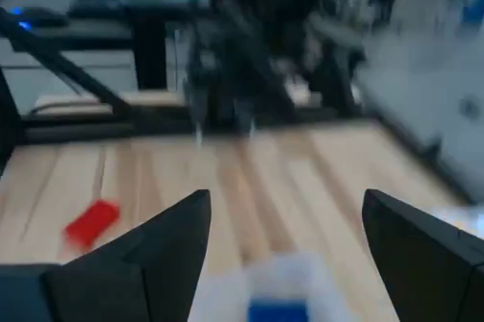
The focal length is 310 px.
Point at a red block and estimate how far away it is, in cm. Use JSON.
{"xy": [84, 230], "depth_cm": 38.6}
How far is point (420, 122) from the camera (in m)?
2.56
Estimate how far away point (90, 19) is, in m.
0.85
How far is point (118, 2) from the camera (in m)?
0.89
